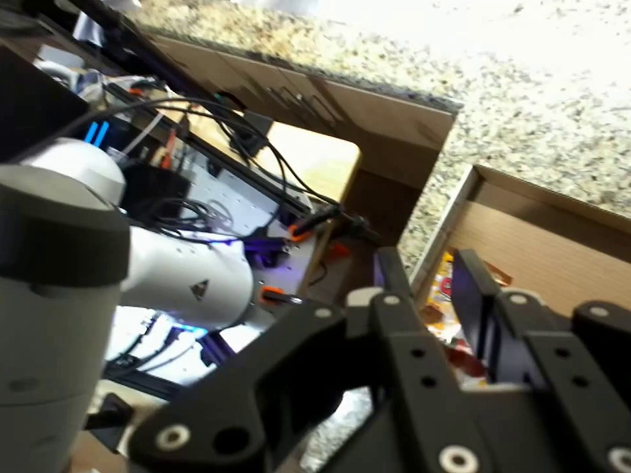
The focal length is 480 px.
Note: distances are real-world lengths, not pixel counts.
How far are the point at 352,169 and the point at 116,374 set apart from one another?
55.2 centimetres

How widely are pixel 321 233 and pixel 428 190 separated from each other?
0.20 m

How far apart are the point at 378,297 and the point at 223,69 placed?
108.2cm

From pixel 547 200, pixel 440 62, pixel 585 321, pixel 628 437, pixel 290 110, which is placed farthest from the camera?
pixel 290 110

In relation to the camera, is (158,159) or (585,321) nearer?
(585,321)

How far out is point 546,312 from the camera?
12.2 cm

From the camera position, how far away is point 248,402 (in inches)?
3.59

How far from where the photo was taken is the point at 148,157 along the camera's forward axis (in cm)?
93.1

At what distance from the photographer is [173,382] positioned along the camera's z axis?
846 millimetres

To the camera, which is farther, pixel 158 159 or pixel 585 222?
pixel 158 159

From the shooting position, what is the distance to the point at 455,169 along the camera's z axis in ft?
2.24

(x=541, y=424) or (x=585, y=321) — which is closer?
(x=541, y=424)

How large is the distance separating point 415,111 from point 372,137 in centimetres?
28.1

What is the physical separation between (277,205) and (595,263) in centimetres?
49.4

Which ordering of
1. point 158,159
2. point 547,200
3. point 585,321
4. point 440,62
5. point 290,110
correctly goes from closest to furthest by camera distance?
point 585,321
point 547,200
point 440,62
point 158,159
point 290,110

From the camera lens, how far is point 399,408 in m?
0.09

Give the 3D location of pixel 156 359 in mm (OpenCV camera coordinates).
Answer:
(-279, 217, 866)

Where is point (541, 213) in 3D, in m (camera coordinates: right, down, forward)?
(0.295, -0.030, 0.614)

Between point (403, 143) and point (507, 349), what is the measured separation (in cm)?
94.9

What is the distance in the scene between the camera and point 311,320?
0.12 m

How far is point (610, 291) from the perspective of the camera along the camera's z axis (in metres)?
0.55

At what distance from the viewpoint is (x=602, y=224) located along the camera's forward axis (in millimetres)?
575

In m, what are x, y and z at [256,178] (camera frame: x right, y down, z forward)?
(-0.100, -0.100, 0.832)
